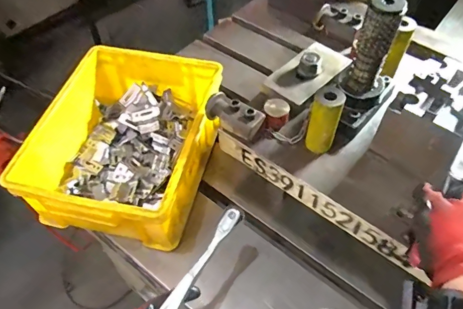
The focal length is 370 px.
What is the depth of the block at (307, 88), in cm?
63.0
